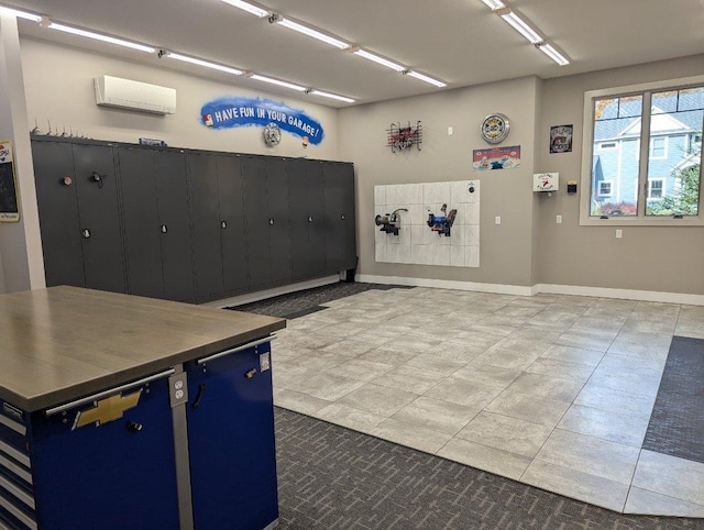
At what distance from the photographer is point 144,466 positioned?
1629 millimetres

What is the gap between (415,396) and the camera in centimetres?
354

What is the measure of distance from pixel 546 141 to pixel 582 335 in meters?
3.44

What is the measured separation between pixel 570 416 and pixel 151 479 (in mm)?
2634

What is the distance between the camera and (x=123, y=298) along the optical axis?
2.69 metres

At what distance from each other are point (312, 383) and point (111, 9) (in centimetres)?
372

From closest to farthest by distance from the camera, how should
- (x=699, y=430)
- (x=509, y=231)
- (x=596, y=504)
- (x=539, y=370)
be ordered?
1. (x=596, y=504)
2. (x=699, y=430)
3. (x=539, y=370)
4. (x=509, y=231)

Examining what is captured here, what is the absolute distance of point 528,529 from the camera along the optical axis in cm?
209

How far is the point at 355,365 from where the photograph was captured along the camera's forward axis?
4.26m

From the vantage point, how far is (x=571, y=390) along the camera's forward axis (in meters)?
3.59

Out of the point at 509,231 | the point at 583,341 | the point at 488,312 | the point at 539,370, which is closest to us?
the point at 539,370

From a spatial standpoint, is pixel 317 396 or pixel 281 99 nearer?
pixel 317 396

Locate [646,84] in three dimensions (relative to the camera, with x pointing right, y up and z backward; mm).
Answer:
(3967, 2439, -6469)

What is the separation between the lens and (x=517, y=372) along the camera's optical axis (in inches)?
157

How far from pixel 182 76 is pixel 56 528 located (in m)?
6.06

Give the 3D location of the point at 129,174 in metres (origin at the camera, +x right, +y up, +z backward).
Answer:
(-2.50, 1.02, -5.39)

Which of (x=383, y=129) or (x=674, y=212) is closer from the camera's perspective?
(x=674, y=212)

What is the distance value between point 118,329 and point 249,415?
2.13 ft

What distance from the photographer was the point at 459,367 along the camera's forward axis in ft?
13.6

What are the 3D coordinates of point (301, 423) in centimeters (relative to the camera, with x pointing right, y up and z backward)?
(-33, -105, -317)

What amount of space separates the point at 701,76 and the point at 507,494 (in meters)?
6.37

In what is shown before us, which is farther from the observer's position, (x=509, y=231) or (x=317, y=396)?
(x=509, y=231)

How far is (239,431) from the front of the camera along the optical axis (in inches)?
77.4
